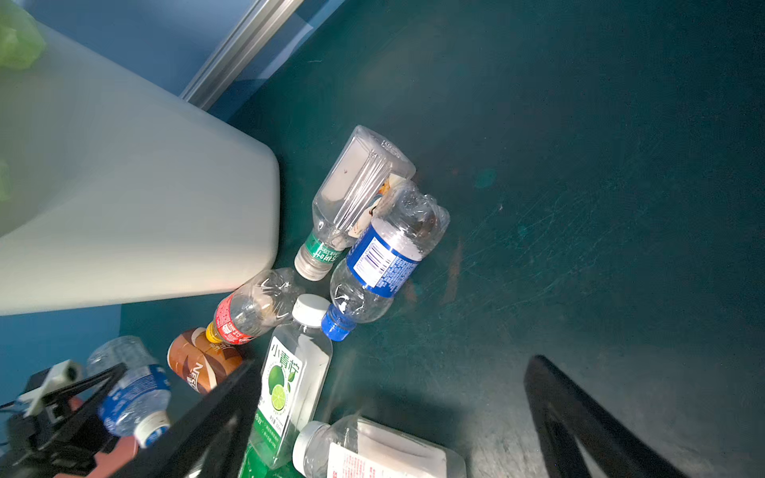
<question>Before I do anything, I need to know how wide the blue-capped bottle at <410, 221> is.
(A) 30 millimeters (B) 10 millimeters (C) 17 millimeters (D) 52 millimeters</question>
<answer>(D) 52 millimeters</answer>
